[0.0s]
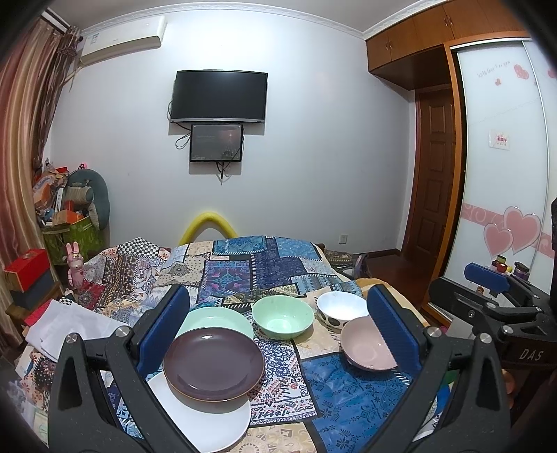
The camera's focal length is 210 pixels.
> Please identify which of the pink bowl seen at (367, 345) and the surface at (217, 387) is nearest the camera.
Comparing the pink bowl seen at (367, 345) with the surface at (217, 387), the nearer to the camera is the surface at (217, 387).
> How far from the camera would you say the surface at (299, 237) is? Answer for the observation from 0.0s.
The picture puts the surface at (299, 237) at a depth of 1.95 m.
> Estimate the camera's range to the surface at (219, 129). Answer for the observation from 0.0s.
From where the picture was taken, the surface at (219, 129) is about 1.43 m away.
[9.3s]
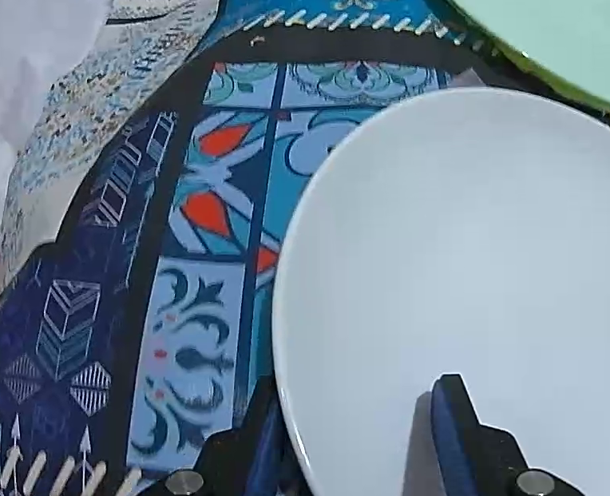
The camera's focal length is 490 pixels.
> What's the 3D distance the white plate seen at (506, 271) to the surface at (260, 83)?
The vector from the white plate seen at (506, 271) to the surface at (260, 83) has a length of 0.12 m.
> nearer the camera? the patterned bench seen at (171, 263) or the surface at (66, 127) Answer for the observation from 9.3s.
Measured from the camera, the closer of the patterned bench seen at (171, 263) and the surface at (66, 127) is the patterned bench seen at (171, 263).
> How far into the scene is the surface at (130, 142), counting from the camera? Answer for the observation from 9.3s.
The surface at (130, 142) sits 0.17 m from the camera.
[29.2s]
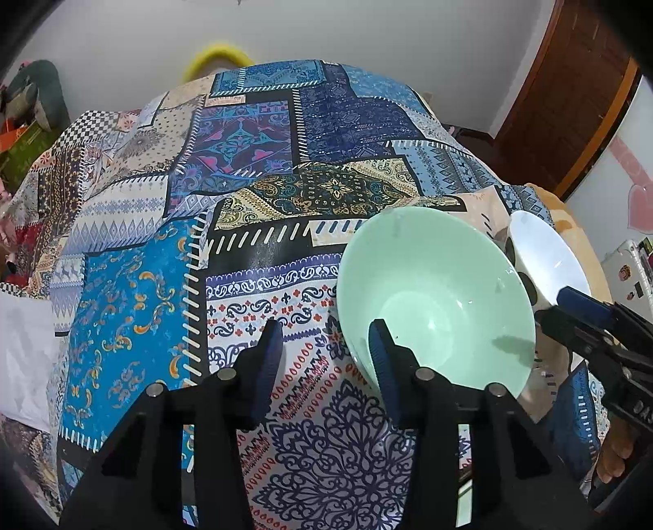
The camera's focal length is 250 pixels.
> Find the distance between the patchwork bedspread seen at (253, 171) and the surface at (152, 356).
Measured in 3D, the distance from the patchwork bedspread seen at (253, 171) to the surface at (152, 356) is 0.27 m.
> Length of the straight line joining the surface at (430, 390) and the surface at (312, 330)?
The Euclidean distance from the surface at (430, 390) to the surface at (312, 330) measures 0.10 m.
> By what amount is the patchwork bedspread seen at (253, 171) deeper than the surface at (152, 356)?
The patchwork bedspread seen at (253, 171) is farther from the camera than the surface at (152, 356) by 0.18 m.
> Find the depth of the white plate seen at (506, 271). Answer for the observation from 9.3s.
The depth at the white plate seen at (506, 271) is 0.15 m.
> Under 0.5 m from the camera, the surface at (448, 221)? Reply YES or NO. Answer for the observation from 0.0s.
NO
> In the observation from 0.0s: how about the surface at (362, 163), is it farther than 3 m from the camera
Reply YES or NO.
NO
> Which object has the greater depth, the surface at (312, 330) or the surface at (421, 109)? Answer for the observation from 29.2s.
Of the surface at (312, 330) and the surface at (421, 109), the one sitting further away is the surface at (421, 109).
